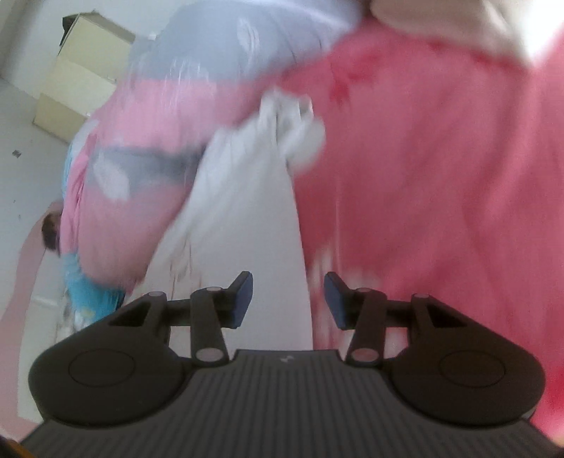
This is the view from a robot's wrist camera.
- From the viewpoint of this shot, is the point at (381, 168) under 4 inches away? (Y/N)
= N.
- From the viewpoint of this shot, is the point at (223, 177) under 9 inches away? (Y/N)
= N.
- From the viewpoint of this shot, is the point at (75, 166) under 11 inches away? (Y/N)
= N.
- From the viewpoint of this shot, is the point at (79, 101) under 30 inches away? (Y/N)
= N.
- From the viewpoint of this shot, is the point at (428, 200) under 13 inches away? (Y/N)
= Y.
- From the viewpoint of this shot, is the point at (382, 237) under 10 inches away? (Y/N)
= Y.
